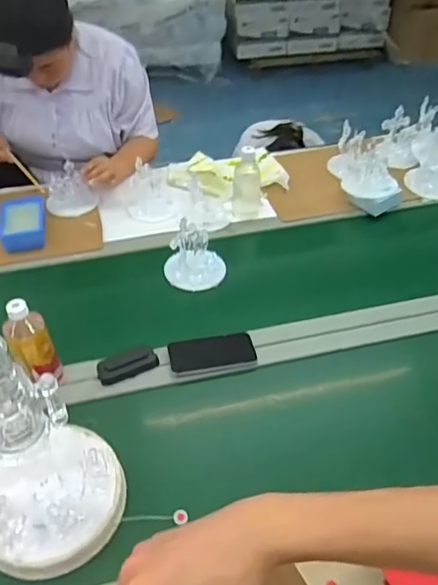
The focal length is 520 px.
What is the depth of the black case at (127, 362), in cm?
95.9
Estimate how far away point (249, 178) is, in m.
1.218
